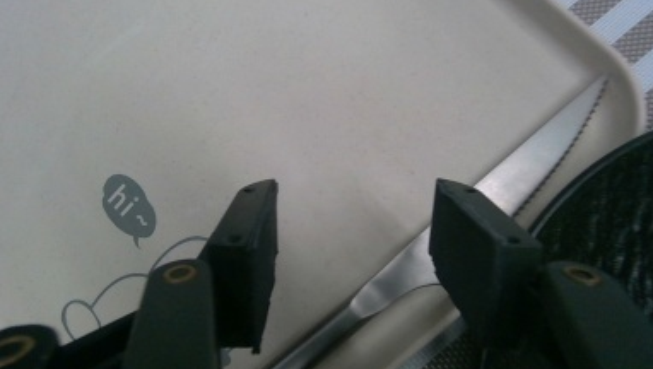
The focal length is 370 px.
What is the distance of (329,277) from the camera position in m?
0.144

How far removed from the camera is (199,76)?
0.542ft

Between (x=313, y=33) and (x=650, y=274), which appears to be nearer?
(x=650, y=274)

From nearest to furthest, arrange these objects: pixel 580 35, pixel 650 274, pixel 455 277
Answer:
1. pixel 455 277
2. pixel 650 274
3. pixel 580 35

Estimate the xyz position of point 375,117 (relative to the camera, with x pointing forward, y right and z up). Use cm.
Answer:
(15.4, 2.0, 2.8)

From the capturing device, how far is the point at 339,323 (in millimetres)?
139

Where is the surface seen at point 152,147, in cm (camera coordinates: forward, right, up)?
(16.1, -7.6, 1.6)

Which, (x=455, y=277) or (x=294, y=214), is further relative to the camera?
(x=294, y=214)

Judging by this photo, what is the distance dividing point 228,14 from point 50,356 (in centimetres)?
15.7

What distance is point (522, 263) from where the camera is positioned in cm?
7.1

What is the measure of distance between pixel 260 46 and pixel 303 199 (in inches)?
2.82

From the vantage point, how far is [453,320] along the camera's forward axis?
138mm

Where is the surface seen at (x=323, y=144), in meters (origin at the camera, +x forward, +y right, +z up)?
(0.154, -0.001, 0.017)

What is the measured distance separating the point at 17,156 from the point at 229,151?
0.100 m

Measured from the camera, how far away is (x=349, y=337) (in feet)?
0.453

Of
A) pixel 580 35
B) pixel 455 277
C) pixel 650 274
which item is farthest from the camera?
pixel 580 35

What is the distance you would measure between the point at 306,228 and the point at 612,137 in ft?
0.392

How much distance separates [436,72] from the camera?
0.509ft

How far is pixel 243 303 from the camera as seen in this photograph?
2.86 inches

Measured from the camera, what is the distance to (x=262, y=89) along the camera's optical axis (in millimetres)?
161

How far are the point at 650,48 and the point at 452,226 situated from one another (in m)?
0.134

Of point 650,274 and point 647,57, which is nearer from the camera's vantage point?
point 650,274

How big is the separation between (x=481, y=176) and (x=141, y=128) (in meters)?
0.145
